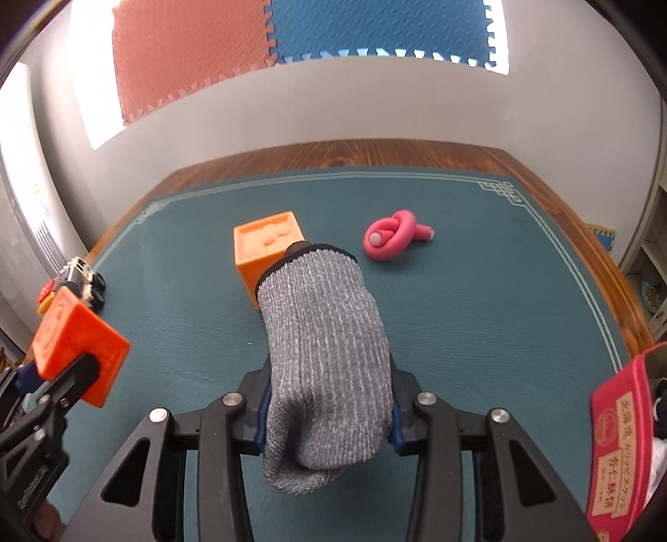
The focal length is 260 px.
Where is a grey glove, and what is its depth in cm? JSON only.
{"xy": [325, 359], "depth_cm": 8.1}
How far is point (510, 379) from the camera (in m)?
0.142
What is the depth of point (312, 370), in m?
0.079
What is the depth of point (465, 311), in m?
0.190
